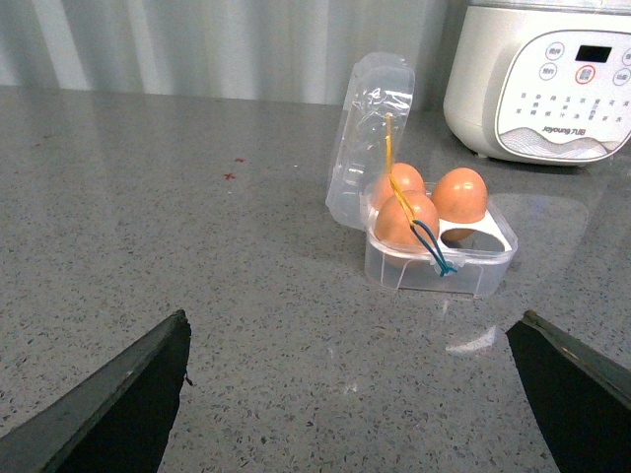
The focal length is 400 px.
> Is the egg at (408, 177) leftwards compared to the claw?
No.
> What is the depth gap between the gripper fingertips and the egg at (408, 177), along the approach direction only, in cm?
Approx. 19.3 cm.
